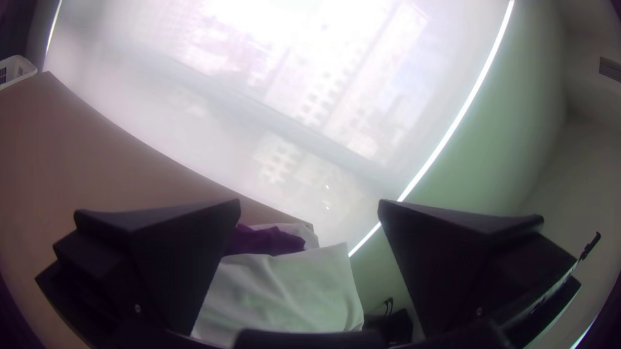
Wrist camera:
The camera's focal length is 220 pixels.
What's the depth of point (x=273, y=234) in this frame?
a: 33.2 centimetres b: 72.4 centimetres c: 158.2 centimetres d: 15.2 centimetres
a

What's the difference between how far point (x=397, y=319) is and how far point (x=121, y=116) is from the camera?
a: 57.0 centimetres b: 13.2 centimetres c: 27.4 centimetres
a

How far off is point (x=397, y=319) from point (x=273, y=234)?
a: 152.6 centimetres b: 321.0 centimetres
a

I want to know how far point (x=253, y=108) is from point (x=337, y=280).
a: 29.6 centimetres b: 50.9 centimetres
b

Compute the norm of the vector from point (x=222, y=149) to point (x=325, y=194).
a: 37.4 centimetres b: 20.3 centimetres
a

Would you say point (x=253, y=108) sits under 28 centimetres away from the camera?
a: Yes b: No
b

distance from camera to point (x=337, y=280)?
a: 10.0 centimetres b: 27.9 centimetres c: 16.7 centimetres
b

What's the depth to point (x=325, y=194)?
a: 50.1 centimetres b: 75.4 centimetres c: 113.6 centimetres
b

